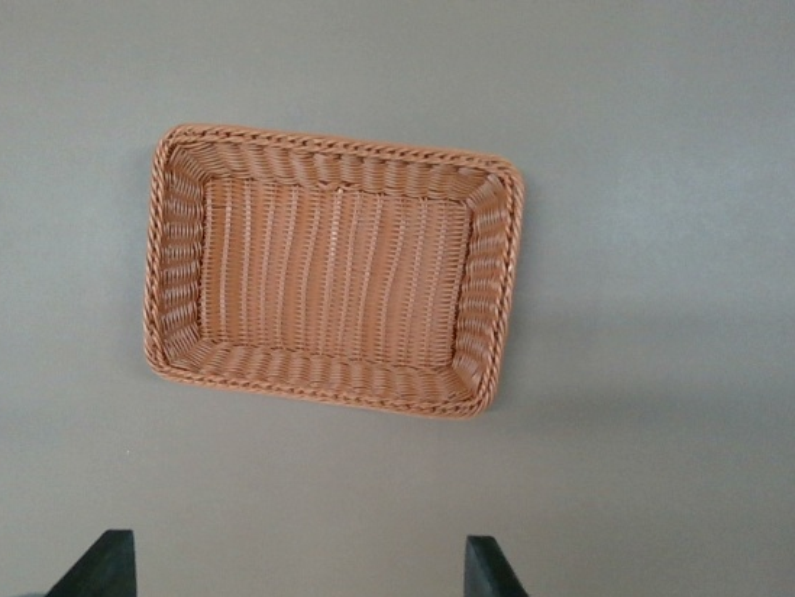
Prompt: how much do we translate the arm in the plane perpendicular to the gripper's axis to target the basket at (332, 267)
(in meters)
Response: 0.006 m to the right, 0.115 m up

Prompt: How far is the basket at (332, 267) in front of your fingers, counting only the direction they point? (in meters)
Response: ~0.431 m

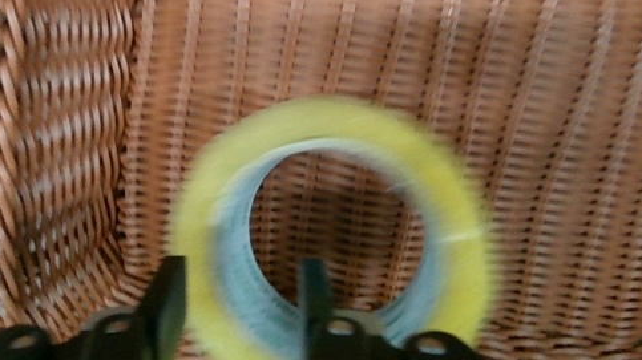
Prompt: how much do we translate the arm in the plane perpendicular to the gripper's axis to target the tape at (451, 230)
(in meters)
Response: 0.070 m to the right, 0.021 m up

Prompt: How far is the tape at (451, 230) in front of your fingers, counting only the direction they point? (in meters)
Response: ~0.011 m

